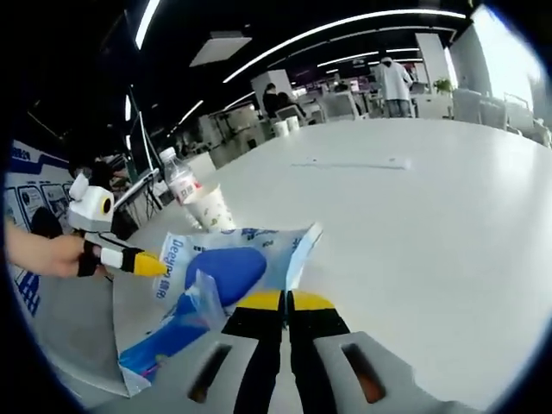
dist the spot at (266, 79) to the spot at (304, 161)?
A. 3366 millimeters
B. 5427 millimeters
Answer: B. 5427 millimeters
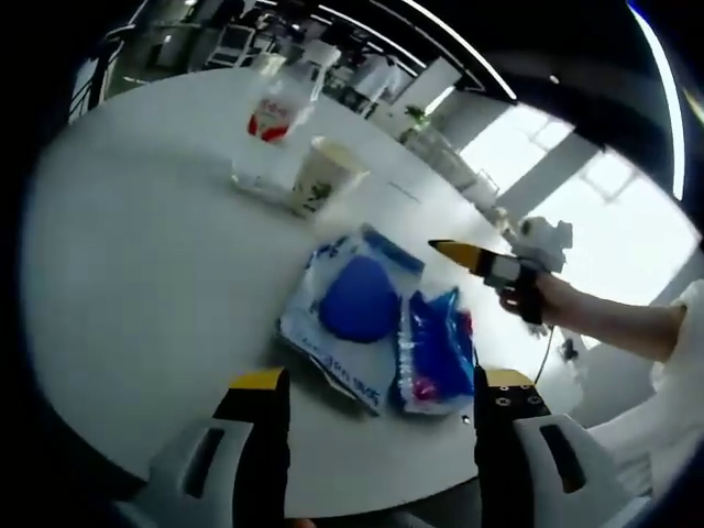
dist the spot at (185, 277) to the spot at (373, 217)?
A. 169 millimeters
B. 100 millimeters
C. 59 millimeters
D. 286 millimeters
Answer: D. 286 millimeters
